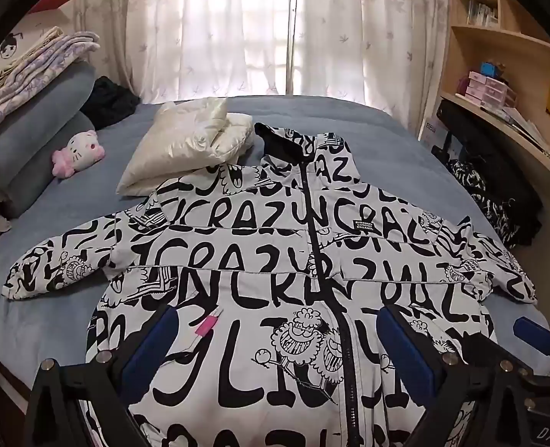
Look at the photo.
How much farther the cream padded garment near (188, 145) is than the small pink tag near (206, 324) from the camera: 17.8 centimeters.
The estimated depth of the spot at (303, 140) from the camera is 66.4 centimeters.
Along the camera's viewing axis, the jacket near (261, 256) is 37.6 centimeters out.
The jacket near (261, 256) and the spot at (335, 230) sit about 14.7 centimeters from each other.
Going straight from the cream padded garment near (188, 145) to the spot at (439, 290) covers 54.6 centimeters.
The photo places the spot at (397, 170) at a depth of 63.2 centimeters.
